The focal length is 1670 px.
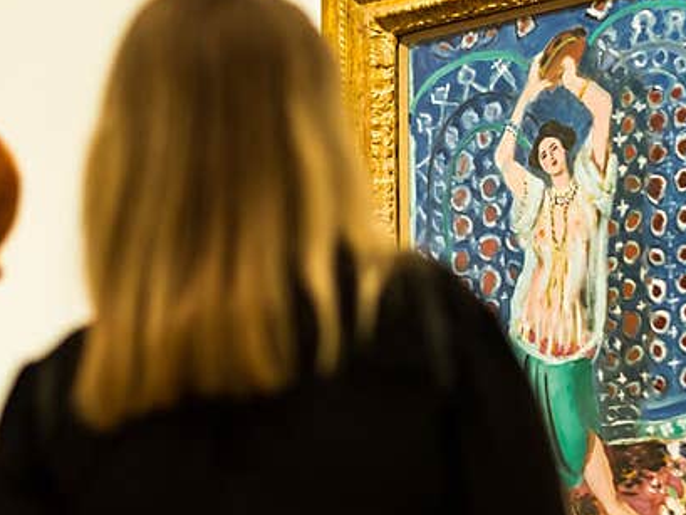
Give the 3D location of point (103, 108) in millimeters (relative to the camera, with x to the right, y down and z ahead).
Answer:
(-218, -136, 1524)

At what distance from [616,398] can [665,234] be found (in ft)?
1.00

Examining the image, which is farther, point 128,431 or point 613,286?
point 613,286

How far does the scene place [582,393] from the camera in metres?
3.03

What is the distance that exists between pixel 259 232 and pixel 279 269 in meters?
0.04

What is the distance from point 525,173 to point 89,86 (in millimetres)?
1416

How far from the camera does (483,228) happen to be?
3.23 metres

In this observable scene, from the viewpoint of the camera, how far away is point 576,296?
3063 mm

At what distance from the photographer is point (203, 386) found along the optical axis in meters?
1.39

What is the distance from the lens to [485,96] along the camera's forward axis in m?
3.28

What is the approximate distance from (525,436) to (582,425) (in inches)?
65.0

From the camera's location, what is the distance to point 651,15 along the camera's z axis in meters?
3.04

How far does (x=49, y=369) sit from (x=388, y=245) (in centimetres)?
32

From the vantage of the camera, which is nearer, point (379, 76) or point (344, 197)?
point (344, 197)

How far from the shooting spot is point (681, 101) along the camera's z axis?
296cm

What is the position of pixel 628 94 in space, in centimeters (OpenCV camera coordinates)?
(52, -30, 304)

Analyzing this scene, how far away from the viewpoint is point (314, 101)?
1.48 metres

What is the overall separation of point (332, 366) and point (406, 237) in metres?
1.98

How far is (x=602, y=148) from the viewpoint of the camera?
10.1 ft

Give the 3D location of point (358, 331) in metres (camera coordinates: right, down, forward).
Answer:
(0.01, 0.06, 1.39)
